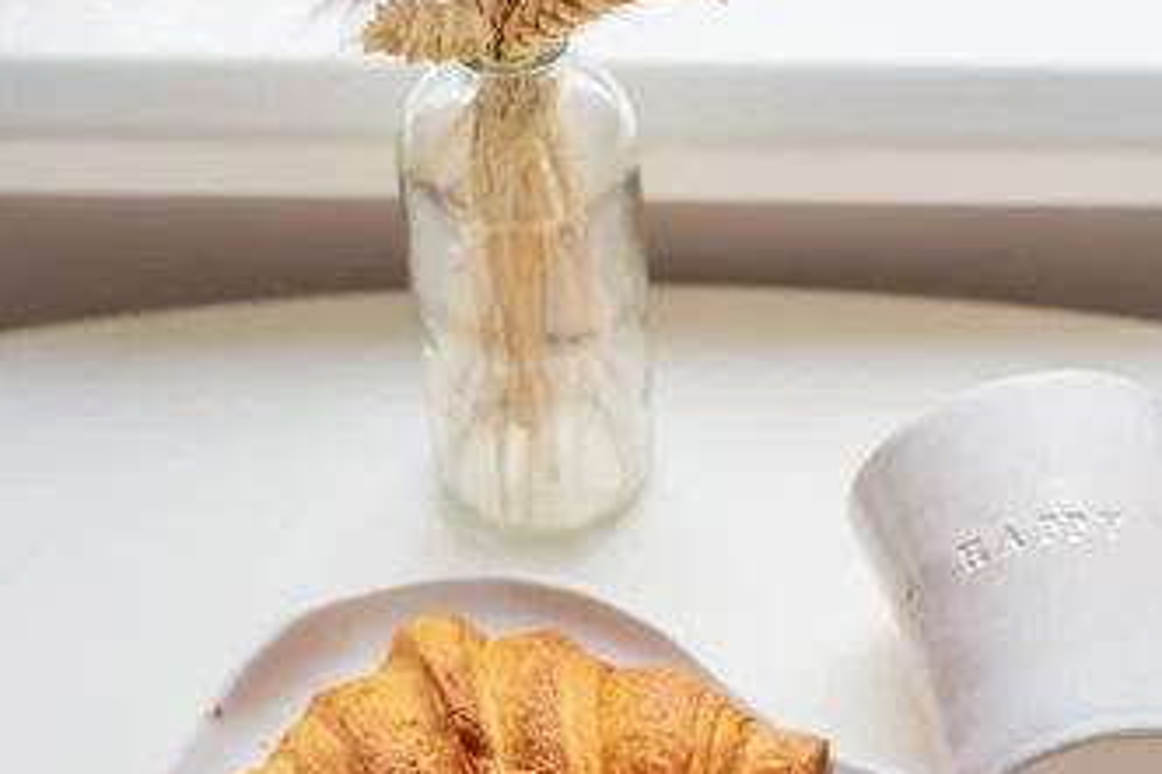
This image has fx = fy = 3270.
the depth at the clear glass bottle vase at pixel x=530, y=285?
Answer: 74.1cm.
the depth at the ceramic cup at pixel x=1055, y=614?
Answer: 68.2cm.
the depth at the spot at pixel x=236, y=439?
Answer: 81.6cm.
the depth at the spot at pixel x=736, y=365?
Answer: 83.3cm.
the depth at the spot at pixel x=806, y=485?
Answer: 80.5cm.
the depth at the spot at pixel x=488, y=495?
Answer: 79.4cm.
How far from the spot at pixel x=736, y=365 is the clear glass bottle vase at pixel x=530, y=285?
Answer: 10.5cm.
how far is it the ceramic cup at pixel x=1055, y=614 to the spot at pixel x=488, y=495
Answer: 17.0cm.
